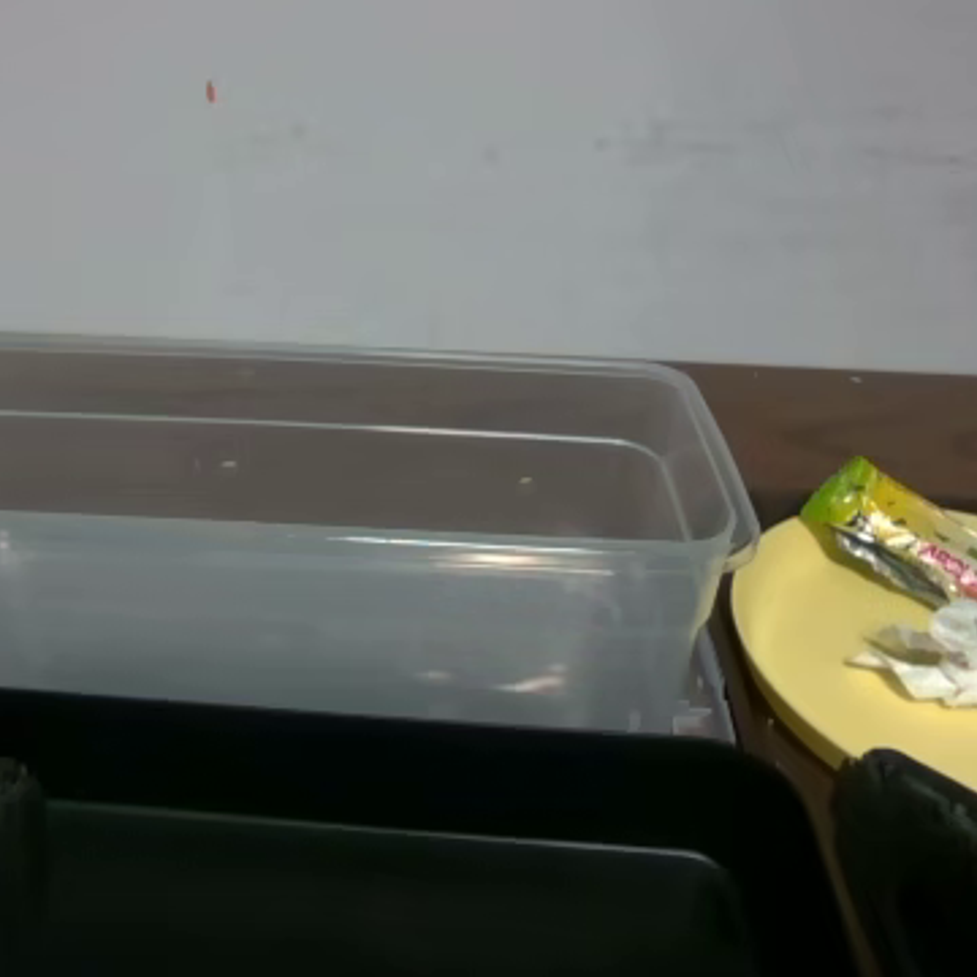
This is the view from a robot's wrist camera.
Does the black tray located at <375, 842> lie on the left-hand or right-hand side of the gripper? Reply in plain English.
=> Compared with the jaws, the black tray located at <375, 842> is off to the left.
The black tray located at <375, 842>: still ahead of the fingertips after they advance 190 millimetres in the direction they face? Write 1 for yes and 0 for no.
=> 0
